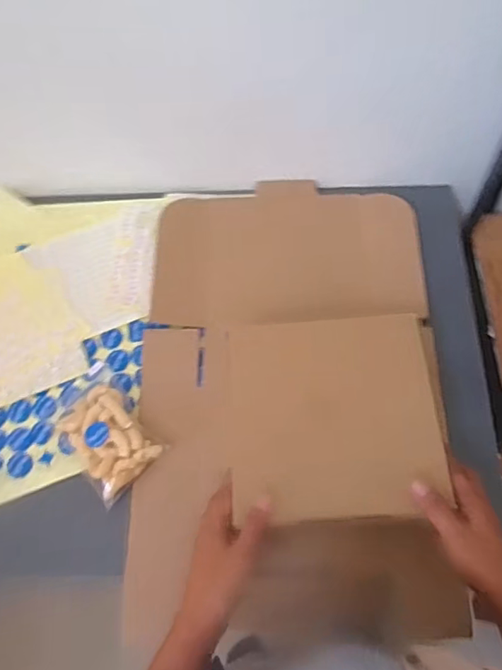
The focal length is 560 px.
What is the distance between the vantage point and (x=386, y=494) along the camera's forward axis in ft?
1.957

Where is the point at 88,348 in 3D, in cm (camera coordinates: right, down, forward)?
(-19.8, 1.8, 69.0)

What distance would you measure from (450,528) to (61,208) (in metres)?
0.633

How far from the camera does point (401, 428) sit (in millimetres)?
603

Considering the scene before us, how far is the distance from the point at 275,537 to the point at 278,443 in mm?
102

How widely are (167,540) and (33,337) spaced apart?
29.7 cm

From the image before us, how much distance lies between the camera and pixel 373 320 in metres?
0.623

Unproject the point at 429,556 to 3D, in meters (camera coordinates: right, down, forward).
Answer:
(0.187, 0.233, 0.574)

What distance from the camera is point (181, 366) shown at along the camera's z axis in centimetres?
67.1

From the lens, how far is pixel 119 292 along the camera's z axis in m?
0.716

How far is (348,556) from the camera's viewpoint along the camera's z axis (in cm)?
60.1

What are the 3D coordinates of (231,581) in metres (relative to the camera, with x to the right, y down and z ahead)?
(-0.016, 0.213, 0.476)

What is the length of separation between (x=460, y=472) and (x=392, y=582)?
0.527ft

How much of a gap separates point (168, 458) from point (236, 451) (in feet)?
0.253

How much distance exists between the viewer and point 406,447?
597 mm

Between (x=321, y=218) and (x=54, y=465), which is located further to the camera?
(x=321, y=218)

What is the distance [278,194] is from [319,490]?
394mm

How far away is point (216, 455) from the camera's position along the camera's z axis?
63.6cm

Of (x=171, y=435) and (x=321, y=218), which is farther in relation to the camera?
(x=321, y=218)

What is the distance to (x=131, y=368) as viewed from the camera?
675 mm
